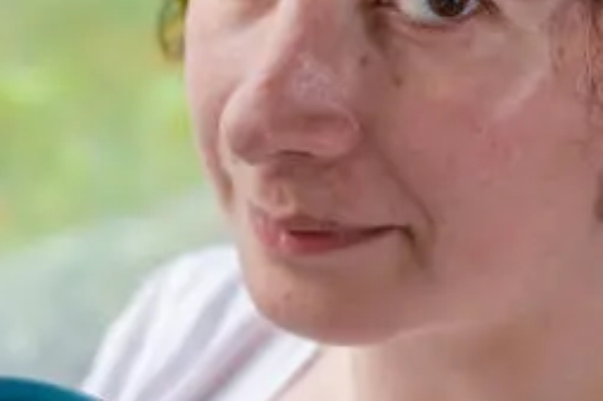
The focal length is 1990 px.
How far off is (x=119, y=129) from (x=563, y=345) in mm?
648

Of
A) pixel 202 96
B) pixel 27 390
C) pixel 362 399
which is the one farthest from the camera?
pixel 362 399

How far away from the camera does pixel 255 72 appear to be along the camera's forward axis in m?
0.85

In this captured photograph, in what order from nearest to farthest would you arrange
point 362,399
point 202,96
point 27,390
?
point 27,390 < point 202,96 < point 362,399

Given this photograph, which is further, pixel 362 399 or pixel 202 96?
pixel 362 399

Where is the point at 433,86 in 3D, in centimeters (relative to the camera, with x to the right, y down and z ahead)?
(6, -5, 86)

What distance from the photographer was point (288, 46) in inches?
33.4

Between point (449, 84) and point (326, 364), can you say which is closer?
point (449, 84)

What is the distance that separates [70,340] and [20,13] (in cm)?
25

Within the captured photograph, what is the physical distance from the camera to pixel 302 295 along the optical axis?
2.88ft

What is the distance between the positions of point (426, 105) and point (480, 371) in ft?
0.68

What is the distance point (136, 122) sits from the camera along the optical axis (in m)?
1.58

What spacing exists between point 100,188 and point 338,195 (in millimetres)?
752

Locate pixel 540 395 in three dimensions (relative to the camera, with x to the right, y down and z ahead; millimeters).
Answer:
(122, 99, 1020)

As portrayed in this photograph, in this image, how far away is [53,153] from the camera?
1550 millimetres

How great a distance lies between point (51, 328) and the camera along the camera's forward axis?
60.0 inches

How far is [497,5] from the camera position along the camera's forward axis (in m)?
0.86

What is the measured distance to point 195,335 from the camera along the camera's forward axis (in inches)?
46.8

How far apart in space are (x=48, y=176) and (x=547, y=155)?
739 millimetres

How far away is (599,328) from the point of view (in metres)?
1.00

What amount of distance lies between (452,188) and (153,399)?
0.36 meters

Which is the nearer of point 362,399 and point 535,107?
point 535,107

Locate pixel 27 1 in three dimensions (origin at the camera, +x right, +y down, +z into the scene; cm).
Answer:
(-21, -15, 149)
